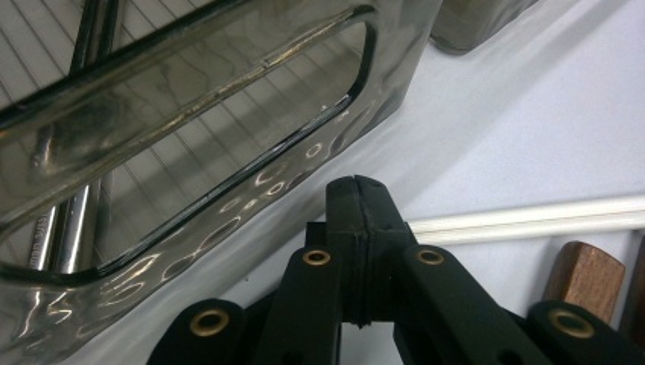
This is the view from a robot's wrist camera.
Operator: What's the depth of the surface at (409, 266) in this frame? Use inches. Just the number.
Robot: 2.5
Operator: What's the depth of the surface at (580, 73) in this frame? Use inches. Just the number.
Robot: 5.6
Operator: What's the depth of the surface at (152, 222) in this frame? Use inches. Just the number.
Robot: 4.4
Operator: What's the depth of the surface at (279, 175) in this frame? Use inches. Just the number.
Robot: 4.0
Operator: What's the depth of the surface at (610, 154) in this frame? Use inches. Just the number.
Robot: 5.0
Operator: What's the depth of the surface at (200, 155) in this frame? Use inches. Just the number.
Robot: 4.8
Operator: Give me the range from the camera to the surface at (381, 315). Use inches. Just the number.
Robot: 2.7
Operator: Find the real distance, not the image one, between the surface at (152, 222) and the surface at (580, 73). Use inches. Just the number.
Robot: 7.2
